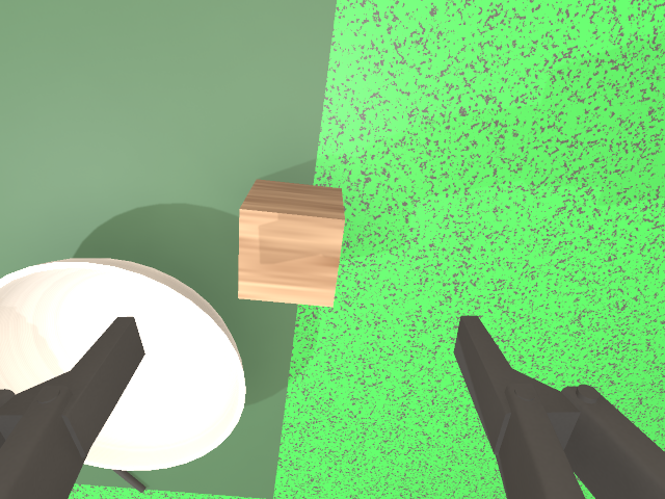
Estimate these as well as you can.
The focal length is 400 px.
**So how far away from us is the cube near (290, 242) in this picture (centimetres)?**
16.3

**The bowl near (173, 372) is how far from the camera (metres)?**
0.241

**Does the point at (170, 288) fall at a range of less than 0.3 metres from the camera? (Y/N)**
Y.

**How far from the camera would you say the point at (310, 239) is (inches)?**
6.4

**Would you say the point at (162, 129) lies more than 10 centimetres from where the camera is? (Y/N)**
Y.

